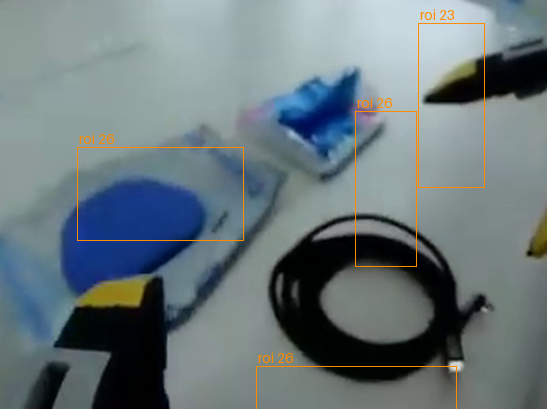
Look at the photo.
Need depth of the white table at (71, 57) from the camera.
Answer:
40 cm.
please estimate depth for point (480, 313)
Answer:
20 cm.
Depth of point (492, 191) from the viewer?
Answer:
30 cm.
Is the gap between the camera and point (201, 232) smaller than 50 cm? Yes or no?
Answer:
Yes.
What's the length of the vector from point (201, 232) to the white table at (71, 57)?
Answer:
36 cm.
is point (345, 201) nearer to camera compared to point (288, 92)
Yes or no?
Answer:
Yes.
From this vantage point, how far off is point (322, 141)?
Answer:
31 cm.
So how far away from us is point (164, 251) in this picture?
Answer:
22 cm.
